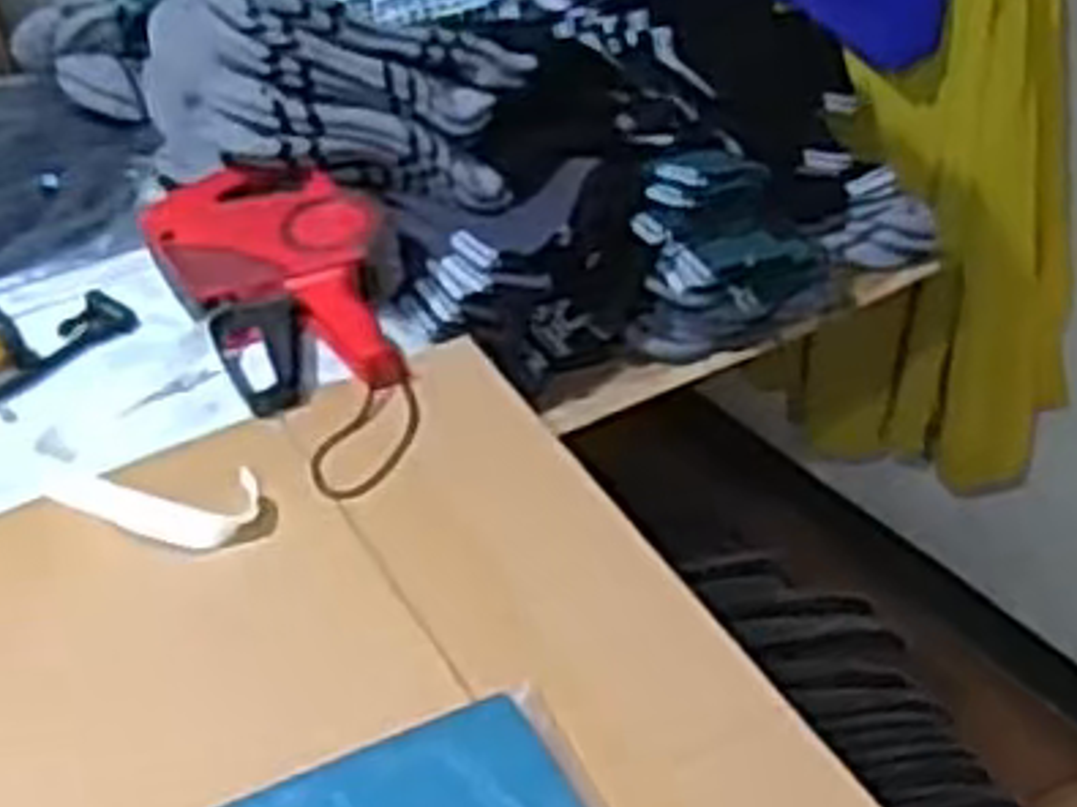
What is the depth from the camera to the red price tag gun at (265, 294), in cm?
99.7
